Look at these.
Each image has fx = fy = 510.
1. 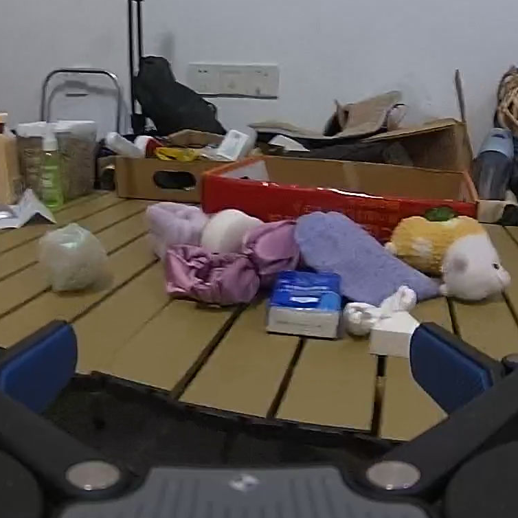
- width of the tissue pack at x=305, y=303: 5.6 centimetres
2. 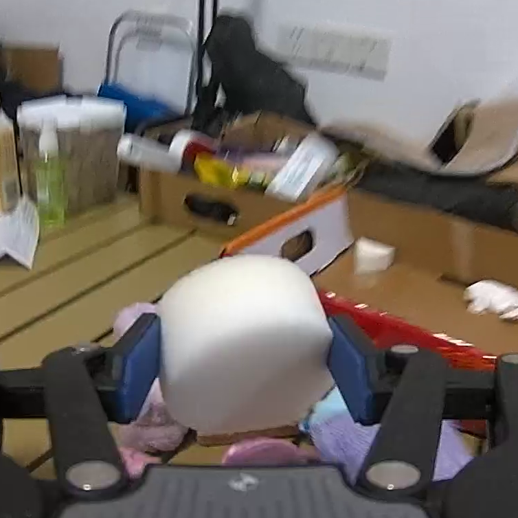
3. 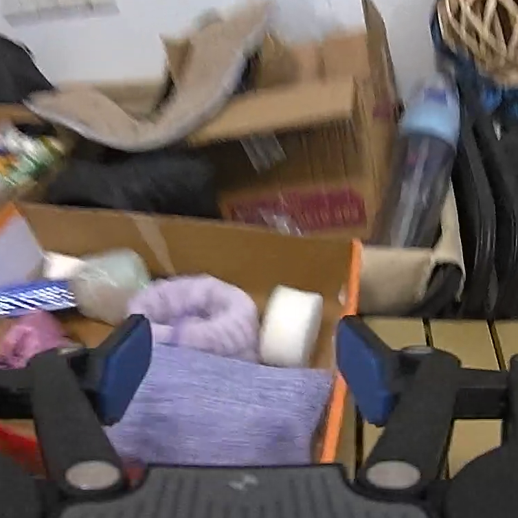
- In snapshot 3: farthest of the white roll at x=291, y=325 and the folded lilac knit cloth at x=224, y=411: the white roll
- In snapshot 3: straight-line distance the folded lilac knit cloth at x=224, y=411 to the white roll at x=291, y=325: 7.8 centimetres
